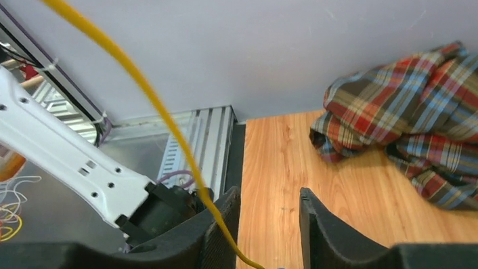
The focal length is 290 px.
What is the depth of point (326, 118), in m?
0.46
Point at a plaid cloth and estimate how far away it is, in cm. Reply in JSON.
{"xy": [435, 105], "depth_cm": 41.4}
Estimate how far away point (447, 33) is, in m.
0.51
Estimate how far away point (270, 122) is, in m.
0.60
